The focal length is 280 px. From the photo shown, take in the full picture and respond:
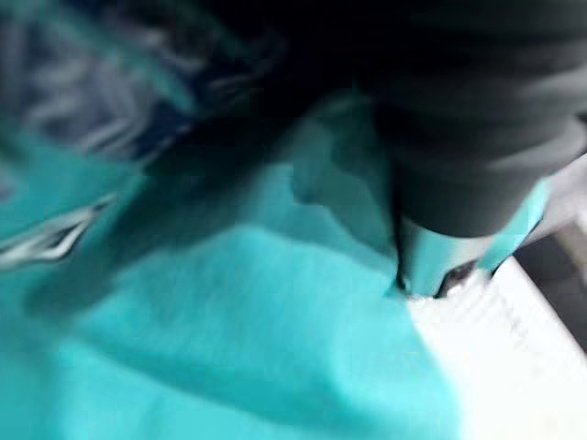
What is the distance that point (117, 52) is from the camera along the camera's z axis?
0.244ft

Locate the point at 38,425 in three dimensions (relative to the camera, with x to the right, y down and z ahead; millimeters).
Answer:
(-66, 49, 67)

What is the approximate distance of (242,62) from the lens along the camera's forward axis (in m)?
0.071

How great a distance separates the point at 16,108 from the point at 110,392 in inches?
3.04

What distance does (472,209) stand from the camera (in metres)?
0.073

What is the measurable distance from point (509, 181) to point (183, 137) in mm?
85

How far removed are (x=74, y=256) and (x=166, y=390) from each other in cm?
4.4

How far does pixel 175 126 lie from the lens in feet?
0.247

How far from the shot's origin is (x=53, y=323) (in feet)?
0.241

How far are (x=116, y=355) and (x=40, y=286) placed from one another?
2.7 cm

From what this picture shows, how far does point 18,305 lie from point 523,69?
13.7 centimetres

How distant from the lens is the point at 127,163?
0.246 feet

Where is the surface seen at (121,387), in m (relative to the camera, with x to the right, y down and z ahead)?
(-0.050, 0.044, 0.076)

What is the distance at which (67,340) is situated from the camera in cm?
7.4

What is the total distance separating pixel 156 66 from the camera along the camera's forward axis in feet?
0.252

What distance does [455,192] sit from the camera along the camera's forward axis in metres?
0.072

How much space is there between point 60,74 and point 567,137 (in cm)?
13.0

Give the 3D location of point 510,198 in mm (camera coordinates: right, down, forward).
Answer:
(55, -8, 73)
